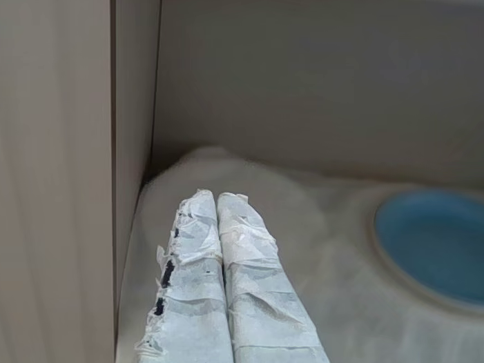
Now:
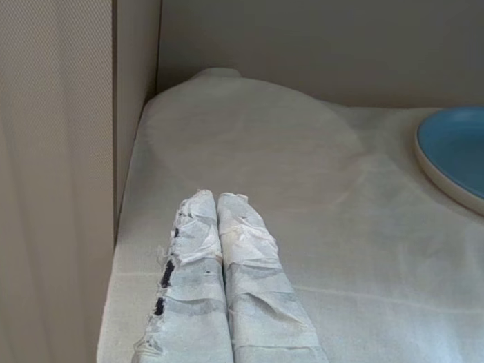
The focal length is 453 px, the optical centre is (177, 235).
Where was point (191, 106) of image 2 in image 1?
[181, 191]
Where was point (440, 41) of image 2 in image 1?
[400, 126]
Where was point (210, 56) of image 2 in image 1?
[200, 133]
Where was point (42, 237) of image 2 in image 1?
[57, 325]
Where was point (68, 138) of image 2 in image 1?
[81, 263]
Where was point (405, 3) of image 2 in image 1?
[369, 96]
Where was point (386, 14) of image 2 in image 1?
[353, 104]
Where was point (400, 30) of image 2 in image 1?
[365, 116]
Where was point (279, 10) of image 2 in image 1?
[260, 99]
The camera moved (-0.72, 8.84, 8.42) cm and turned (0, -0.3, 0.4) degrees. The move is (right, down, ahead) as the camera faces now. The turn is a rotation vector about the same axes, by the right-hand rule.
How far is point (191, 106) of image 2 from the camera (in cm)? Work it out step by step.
In image 1: (181, 191)
Lens distortion: small
With the camera's turn undone = (181, 191) rotated by (0, 0.3, -0.4) degrees = (183, 191)
Shift in y = 191 - 106 = 85 px
Pixels from centre = 191 - 235 = -44 px
Depth = (focal length * move down - pixels from centre * move ahead) / shift = (453 * 8.84 - (-44) * 8.42) / 85 = (4004.52 - (-370.48)) / 85 = 4375 / 85 = 51.5 cm
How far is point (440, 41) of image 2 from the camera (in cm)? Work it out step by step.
In image 1: (400, 126)
Lens distortion: small
With the camera's turn undone = (400, 126) rotated by (0, 0.3, -0.4) degrees = (402, 124)
Shift in y = 124 - 41 = 83 px
Pixels from centre = 124 - 235 = -111 px
Depth = (focal length * move down - pixels from centre * move ahead) / shift = (453 * 8.84 - (-111) * 8.42) / 83 = (4004.52 - (-934.62)) / 83 = 4939.14 / 83 = 59.5 cm
